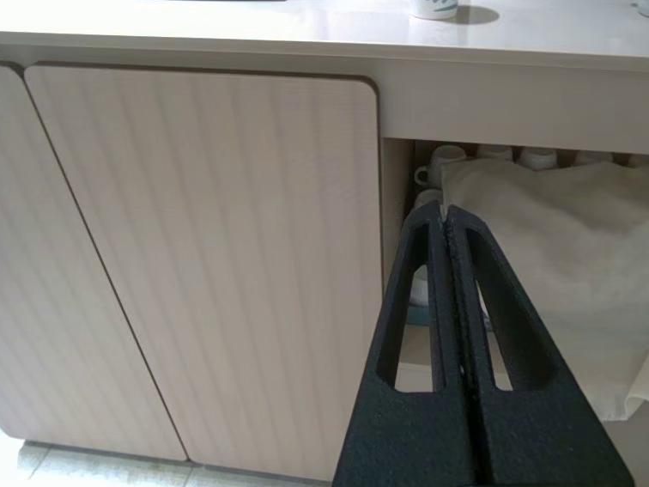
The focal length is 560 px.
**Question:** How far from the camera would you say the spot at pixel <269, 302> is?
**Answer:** 32.6 inches

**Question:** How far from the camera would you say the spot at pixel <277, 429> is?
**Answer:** 40.7 inches

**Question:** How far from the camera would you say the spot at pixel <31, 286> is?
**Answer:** 36.9 inches

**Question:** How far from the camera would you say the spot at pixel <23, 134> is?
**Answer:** 29.3 inches

